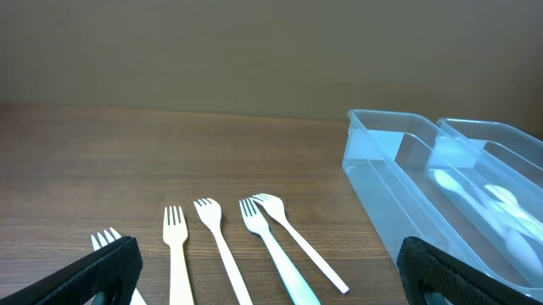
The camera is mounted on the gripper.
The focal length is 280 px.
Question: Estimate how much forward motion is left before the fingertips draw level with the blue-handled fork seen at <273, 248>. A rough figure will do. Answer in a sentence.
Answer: The forward distance from the fingertips along the tool axis to the blue-handled fork seen at <273, 248> is 16 centimeters.

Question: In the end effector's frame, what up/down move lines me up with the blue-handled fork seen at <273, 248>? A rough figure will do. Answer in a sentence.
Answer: The up/down offset of the blue-handled fork seen at <273, 248> from the tool axis, in the tool frame, is 16 centimeters down.

